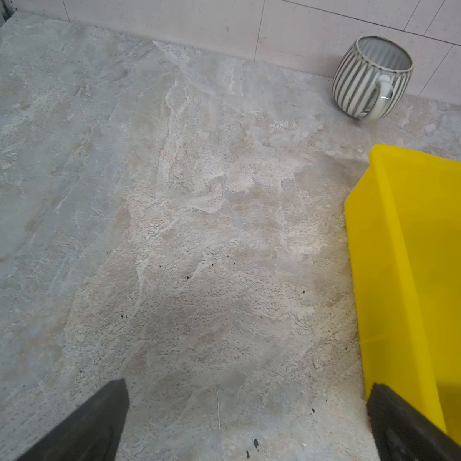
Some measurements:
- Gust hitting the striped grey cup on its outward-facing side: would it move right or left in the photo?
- Left
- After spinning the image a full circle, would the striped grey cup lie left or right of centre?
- Right
